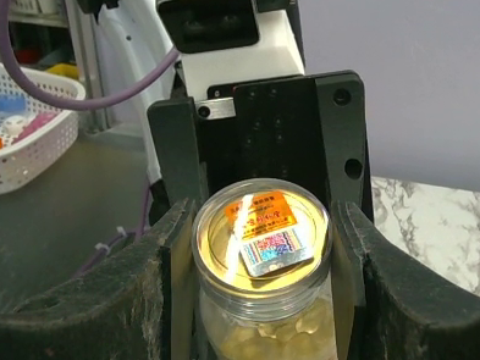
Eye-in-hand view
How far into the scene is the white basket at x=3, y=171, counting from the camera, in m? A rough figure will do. 0.64 metres
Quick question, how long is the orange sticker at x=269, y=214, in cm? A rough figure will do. 2 centimetres
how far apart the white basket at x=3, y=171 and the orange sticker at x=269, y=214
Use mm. 629 millimetres
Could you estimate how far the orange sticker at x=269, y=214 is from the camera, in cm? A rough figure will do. 14 centimetres
